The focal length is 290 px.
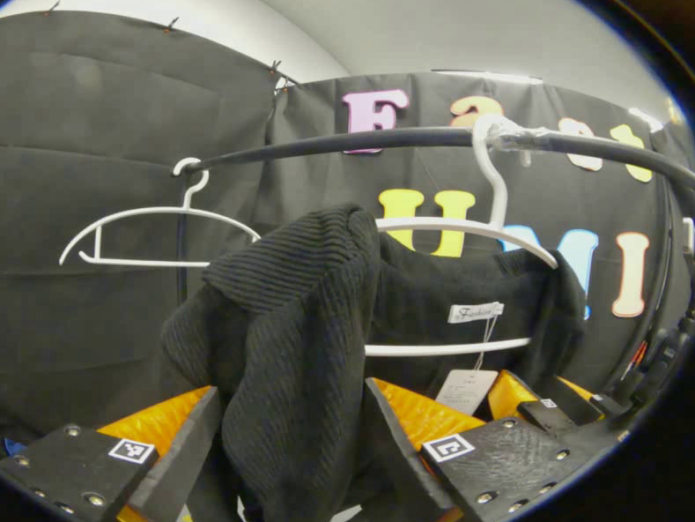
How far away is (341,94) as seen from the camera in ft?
3.388

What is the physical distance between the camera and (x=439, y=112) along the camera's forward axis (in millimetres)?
895

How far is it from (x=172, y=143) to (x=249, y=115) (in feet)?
1.396

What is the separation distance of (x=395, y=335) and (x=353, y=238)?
103mm

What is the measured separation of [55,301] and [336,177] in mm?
1103

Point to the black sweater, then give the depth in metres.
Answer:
[289,339], 0.111 metres

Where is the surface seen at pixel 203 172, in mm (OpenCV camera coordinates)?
(-234, -168, 400)

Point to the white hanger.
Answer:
(491, 228)

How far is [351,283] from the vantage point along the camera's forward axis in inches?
4.44

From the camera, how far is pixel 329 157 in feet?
3.436

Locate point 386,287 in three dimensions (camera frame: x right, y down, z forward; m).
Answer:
(0.025, 0.019, 0.180)

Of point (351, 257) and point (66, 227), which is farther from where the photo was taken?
point (66, 227)

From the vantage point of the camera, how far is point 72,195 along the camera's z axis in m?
0.478

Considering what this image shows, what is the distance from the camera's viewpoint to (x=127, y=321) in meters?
0.690

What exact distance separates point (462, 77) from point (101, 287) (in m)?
1.581

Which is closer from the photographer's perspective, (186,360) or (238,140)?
(186,360)

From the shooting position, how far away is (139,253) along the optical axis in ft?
2.332

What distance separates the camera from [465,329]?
20.6 cm

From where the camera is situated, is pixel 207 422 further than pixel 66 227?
No
